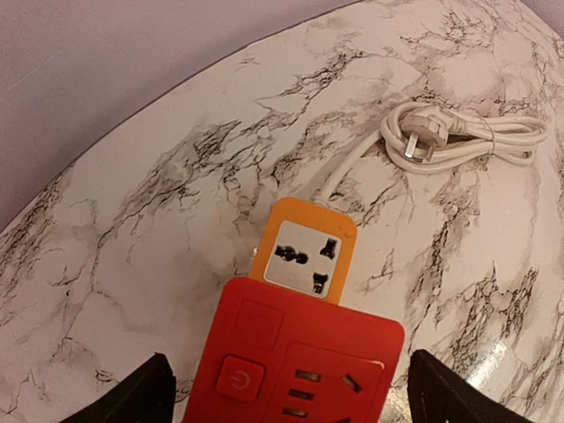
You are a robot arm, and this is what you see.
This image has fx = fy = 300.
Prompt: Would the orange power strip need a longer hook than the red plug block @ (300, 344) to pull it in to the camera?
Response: yes

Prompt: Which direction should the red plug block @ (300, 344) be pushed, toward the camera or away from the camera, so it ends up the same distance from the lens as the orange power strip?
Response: away from the camera

